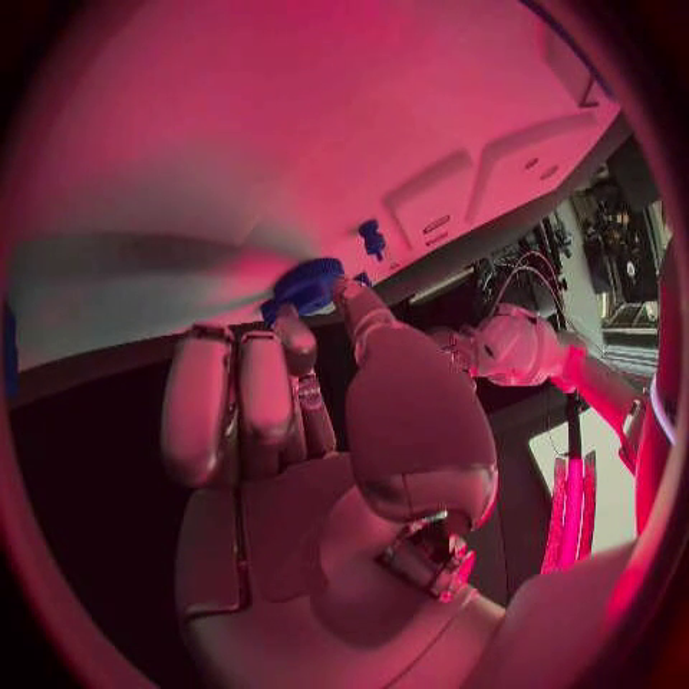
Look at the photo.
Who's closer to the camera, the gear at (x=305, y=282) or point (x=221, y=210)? point (x=221, y=210)
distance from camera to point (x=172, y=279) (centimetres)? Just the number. 7.8
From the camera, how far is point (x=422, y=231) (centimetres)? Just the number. 14.0
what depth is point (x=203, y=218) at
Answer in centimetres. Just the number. 6.0
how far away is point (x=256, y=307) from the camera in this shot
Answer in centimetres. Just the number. 17.0
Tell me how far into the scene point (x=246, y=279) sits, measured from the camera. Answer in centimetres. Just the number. 11.9
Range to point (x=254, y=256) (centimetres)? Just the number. 10.1
